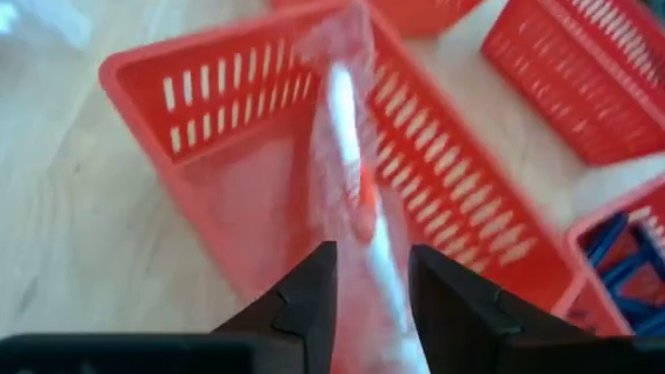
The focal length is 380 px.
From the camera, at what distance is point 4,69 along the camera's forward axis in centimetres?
15.6

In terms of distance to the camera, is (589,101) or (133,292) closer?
(133,292)

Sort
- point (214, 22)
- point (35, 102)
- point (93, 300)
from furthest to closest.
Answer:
point (214, 22)
point (35, 102)
point (93, 300)

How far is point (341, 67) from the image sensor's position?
0.155 metres

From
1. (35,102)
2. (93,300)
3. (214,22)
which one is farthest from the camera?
(214,22)

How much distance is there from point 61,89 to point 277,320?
0.519ft

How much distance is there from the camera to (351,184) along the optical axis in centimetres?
13.8

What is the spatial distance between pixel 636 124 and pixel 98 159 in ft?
0.970

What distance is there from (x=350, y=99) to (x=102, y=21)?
0.128 meters

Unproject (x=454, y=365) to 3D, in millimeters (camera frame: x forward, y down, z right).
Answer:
(73, 35, 24)

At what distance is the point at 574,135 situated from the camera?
26.9 cm

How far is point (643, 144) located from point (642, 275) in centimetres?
8.3

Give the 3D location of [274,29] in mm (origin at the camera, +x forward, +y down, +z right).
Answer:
(145, -60, -22)

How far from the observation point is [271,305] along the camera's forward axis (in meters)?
0.067

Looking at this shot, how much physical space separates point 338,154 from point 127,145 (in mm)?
91

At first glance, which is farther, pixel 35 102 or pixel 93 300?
pixel 35 102

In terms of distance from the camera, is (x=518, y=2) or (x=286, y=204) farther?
(x=518, y=2)

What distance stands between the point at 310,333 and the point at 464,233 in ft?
0.437

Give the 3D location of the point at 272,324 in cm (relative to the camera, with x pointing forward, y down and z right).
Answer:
(6.1, 2.2, -1.0)

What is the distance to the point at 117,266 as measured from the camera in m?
0.141

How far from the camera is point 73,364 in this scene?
0.035m

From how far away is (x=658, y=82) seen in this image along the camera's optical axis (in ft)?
0.965

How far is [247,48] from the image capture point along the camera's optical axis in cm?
14.3
